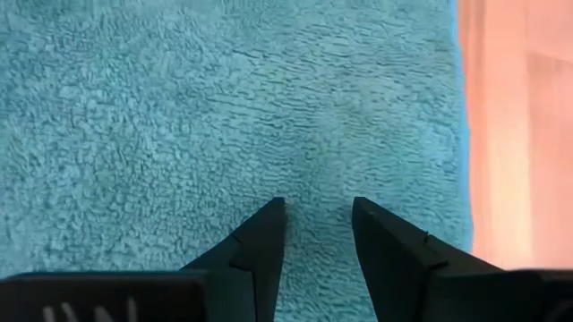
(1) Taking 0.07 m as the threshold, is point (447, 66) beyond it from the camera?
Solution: Yes.
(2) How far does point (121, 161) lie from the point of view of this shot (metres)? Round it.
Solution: 0.11
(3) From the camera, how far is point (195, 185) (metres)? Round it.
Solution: 0.11
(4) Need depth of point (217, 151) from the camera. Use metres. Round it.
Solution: 0.11
